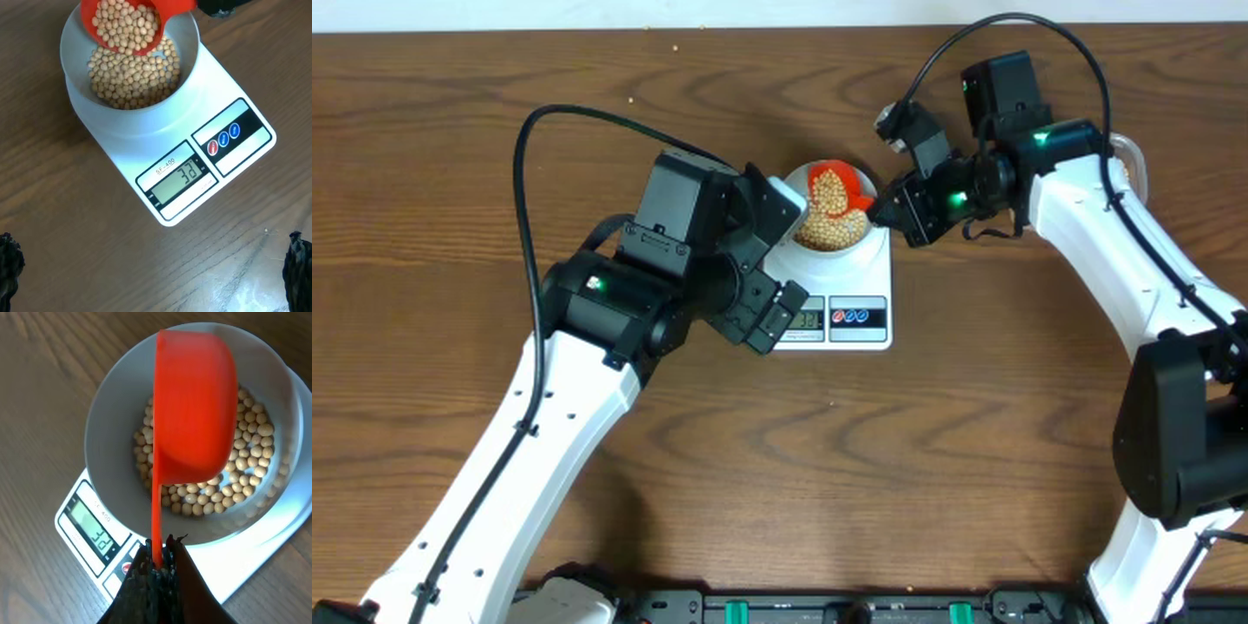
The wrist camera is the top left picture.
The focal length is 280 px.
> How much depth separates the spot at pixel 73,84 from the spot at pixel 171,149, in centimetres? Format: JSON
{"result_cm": 5.1}
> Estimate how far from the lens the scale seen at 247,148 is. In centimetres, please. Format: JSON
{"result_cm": 28.9}
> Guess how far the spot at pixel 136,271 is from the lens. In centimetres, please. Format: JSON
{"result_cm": 29.1}
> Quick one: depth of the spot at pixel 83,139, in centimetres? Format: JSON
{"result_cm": 31.3}
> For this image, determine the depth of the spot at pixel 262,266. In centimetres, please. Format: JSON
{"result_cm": 28.7}
